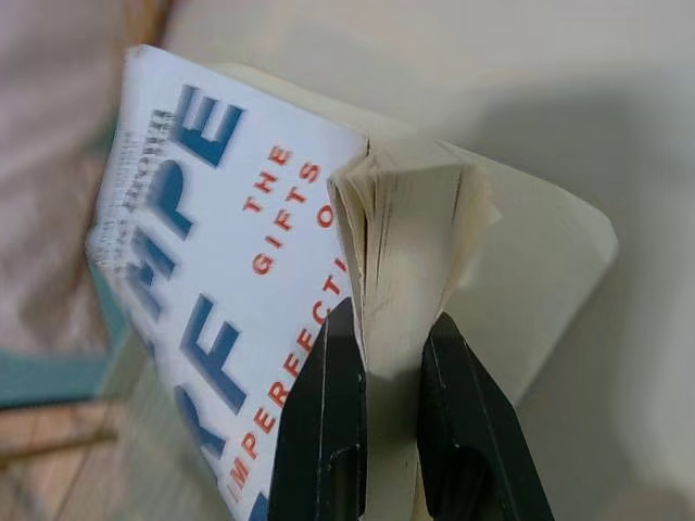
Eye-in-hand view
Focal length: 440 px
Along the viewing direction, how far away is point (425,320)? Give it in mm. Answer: The depth is 79 millimetres.
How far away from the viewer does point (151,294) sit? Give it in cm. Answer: Somewhere near 17.1 centimetres.
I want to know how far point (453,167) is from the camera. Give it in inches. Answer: Maybe 2.9 inches.
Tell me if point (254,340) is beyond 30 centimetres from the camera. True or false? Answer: False.
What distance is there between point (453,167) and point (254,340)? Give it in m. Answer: 0.081 metres or so.
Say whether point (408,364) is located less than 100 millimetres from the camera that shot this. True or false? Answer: True.
